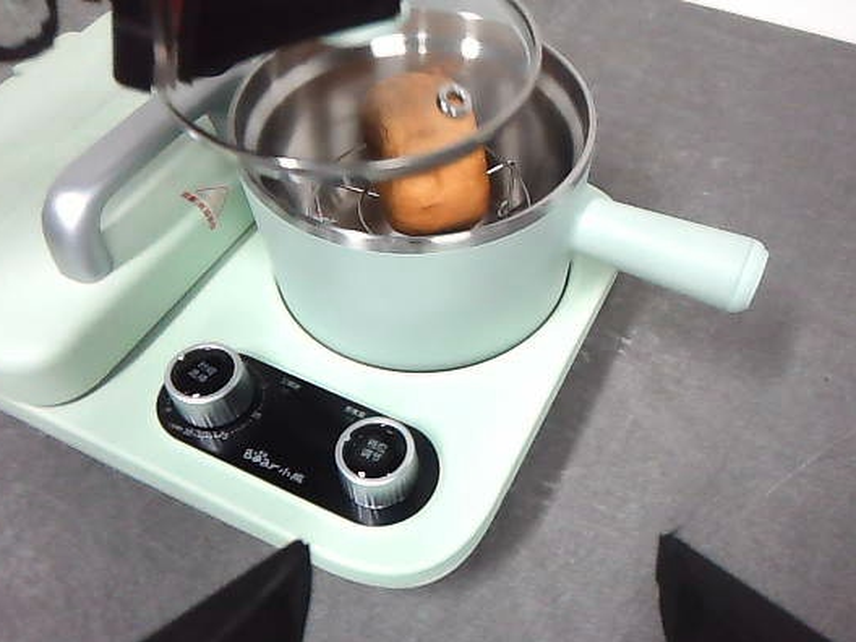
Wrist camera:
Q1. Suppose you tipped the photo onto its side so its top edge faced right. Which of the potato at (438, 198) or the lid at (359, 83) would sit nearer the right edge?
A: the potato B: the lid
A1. B

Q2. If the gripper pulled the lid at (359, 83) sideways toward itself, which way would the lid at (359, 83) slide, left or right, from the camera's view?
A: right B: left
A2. A

